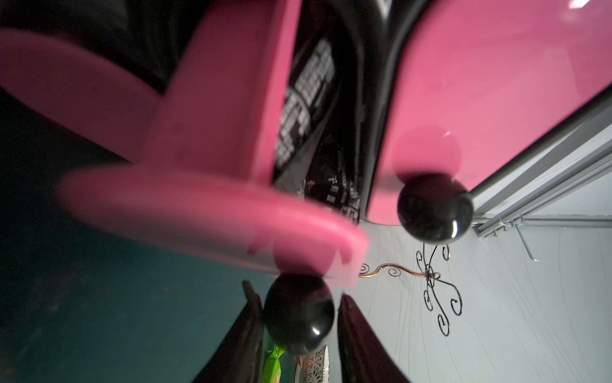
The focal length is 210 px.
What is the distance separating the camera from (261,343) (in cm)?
8.0

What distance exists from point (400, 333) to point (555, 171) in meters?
0.55

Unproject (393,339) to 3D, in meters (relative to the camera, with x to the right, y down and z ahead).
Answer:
(0.272, 0.427, 0.638)

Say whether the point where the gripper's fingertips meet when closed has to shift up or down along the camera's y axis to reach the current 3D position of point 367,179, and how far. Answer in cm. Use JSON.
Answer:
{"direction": "up", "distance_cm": 5.3}

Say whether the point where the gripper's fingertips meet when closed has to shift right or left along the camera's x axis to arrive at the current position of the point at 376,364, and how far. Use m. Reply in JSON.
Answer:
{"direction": "right", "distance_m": 0.021}

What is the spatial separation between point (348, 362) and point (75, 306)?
0.366 ft

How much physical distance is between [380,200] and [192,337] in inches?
6.29

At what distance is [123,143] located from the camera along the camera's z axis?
0.09m

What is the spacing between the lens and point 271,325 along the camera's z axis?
77 millimetres

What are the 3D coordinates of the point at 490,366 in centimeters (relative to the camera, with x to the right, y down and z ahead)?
(50.2, 45.1, 57.0)

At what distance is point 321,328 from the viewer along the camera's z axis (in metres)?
0.08

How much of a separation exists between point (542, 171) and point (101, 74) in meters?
0.74

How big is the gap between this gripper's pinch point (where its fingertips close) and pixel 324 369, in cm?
41.9

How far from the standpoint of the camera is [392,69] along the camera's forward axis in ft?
0.17

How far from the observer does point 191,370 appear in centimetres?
15.4

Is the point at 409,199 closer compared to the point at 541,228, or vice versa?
the point at 409,199

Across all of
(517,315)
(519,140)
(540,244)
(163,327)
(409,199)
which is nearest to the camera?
(519,140)

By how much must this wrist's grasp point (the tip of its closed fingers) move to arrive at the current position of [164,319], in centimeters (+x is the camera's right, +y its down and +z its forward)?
(-8.6, 2.6, 3.7)

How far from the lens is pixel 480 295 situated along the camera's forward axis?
650 mm

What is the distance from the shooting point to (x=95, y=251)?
0.314 ft

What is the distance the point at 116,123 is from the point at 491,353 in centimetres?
89.1

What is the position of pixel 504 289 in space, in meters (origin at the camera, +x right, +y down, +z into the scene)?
(0.610, 0.291, 0.647)

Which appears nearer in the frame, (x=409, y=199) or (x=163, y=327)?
(x=409, y=199)

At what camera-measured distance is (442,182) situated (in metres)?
0.09

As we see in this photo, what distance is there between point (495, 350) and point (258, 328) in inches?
32.75

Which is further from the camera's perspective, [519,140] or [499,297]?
[499,297]

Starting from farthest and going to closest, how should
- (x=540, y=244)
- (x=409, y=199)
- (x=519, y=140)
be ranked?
1. (x=540, y=244)
2. (x=409, y=199)
3. (x=519, y=140)
